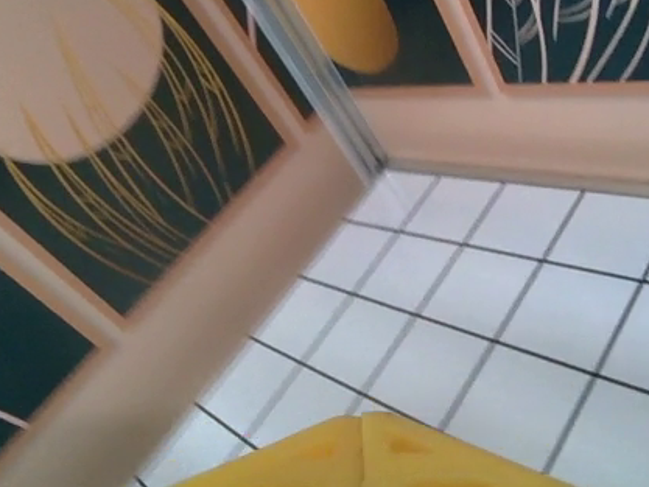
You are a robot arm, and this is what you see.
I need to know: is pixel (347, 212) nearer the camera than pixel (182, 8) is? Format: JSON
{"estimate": false}

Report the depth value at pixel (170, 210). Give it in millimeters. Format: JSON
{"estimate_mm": 756}

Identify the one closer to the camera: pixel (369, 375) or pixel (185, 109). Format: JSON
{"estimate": "pixel (369, 375)"}

